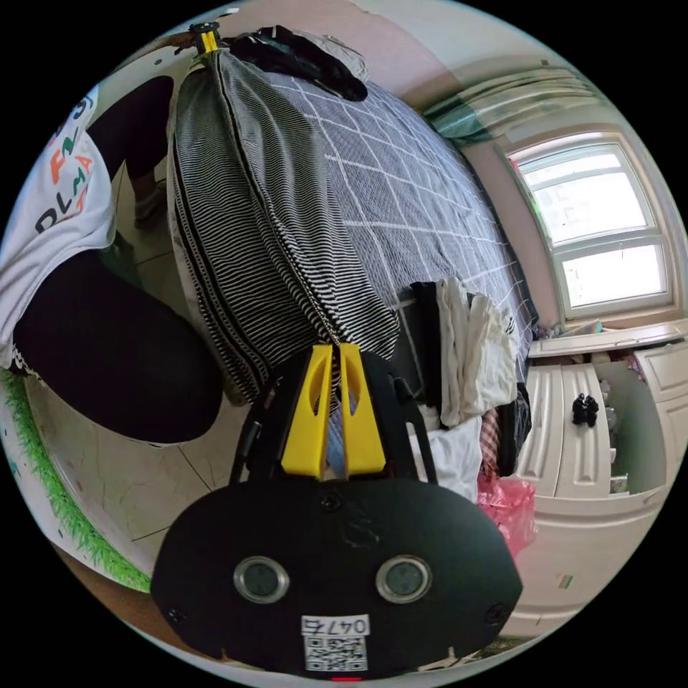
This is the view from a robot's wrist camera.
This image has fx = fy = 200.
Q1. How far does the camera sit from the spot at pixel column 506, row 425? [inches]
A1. 15 inches

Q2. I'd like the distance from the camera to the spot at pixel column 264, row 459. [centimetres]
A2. 6 centimetres

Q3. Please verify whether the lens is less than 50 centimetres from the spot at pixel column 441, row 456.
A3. yes

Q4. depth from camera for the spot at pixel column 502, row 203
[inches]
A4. 39 inches

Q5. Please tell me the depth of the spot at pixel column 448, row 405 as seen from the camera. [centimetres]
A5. 30 centimetres

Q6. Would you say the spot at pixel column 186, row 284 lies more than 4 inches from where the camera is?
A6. yes

